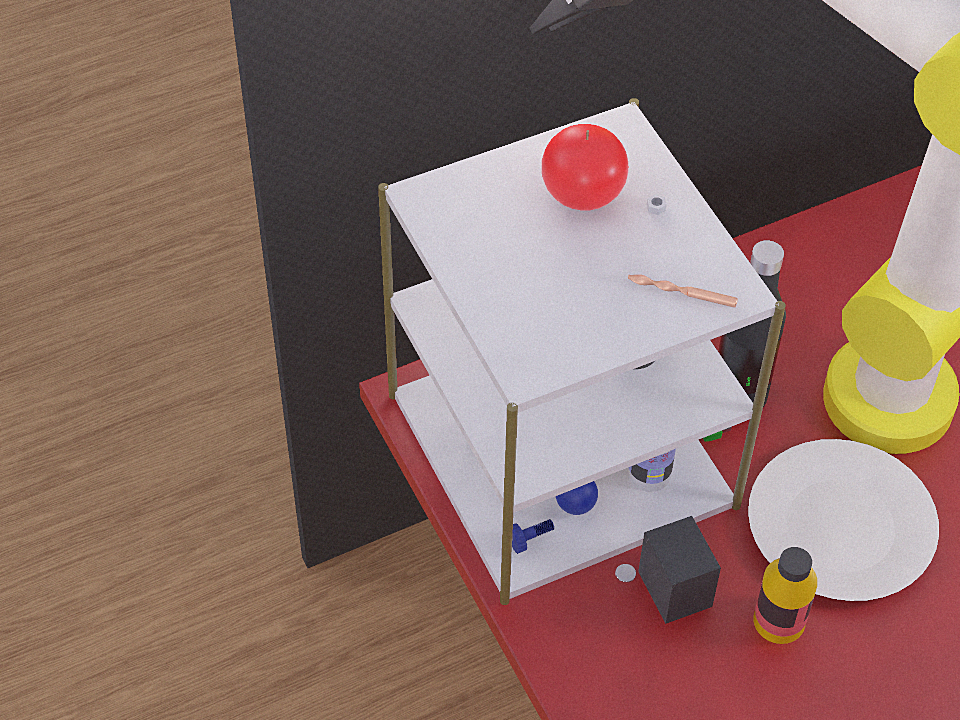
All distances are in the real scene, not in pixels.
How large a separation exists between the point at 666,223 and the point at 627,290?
87 mm

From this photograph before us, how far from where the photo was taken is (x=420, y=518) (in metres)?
2.756

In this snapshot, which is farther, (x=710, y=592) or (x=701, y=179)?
(x=701, y=179)

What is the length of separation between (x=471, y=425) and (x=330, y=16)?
464 mm

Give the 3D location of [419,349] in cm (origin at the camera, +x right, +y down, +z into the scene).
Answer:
(-5.8, -1.0, 180.8)

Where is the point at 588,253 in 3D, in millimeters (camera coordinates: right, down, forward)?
(97, -95, 1676)

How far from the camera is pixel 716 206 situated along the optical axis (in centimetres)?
250.0

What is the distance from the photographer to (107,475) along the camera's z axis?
9.210 ft

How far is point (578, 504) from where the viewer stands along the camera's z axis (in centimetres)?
185.4

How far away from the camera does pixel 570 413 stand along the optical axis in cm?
176.5

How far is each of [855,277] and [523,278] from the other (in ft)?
1.876

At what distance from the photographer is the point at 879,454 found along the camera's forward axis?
1924 millimetres

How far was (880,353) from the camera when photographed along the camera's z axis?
1.848 m

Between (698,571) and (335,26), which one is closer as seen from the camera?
(698,571)

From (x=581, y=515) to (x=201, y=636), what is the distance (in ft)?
3.082

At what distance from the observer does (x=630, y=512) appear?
1.886m

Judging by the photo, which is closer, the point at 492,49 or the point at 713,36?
the point at 492,49
